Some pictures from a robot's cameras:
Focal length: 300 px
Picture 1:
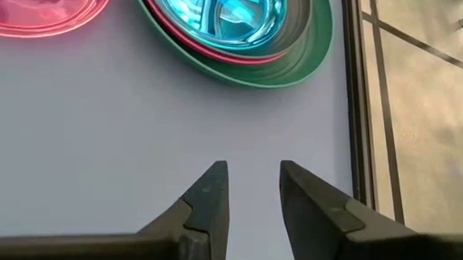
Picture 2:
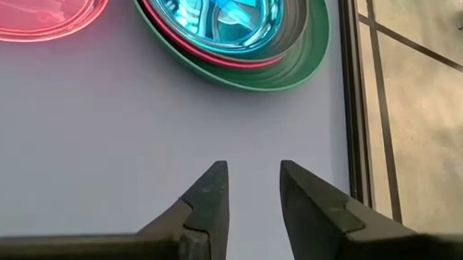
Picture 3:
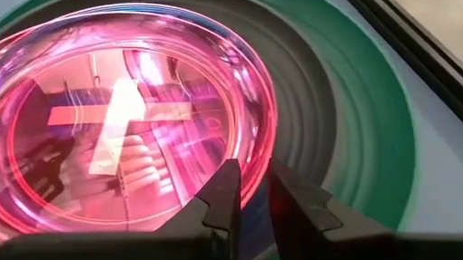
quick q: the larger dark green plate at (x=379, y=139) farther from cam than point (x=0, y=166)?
yes
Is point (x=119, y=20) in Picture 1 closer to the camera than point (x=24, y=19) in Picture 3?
no
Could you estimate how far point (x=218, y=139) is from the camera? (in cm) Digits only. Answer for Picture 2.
30.6
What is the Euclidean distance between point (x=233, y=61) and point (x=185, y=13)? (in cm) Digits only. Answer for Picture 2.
7.1
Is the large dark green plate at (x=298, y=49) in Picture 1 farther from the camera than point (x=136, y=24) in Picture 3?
yes
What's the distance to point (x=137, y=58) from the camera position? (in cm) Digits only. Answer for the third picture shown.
17.7
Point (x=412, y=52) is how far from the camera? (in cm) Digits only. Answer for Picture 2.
211.7
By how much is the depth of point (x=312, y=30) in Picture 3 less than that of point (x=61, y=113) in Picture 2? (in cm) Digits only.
3.3
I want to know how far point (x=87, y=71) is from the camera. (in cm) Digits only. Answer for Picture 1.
26.2
